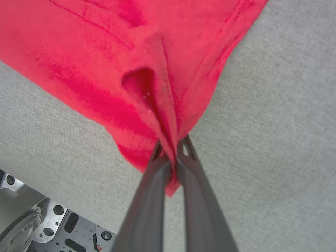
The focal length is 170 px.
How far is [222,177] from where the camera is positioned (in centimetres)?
15.7

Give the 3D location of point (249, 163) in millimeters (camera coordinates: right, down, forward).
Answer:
(73, 33, 152)

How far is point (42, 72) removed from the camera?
0.508 feet

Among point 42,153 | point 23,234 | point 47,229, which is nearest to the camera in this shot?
point 42,153

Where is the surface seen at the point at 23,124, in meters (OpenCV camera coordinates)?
(-0.144, -0.001, 0.169)

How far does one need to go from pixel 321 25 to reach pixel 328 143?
100mm

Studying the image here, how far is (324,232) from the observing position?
0.160m

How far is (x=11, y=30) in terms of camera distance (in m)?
0.149

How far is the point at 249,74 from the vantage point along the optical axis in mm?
139

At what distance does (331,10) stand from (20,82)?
0.282 meters

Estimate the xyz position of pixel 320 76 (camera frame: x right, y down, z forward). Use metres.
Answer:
(0.128, -0.041, 0.137)

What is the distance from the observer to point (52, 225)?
425 millimetres

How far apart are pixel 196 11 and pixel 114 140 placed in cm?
12.7

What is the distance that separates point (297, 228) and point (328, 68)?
15.1 centimetres

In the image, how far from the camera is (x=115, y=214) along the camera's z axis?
0.182 meters

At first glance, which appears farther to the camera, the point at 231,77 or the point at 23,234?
the point at 23,234

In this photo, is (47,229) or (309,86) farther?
(47,229)

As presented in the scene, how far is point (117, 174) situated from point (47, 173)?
82 mm

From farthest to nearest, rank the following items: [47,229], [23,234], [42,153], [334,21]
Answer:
[47,229] → [23,234] → [42,153] → [334,21]

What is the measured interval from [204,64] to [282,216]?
0.161 meters

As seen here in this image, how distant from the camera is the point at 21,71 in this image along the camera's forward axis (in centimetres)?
15.7

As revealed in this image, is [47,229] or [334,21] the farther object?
[47,229]

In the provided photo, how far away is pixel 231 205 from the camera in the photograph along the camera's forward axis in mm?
162
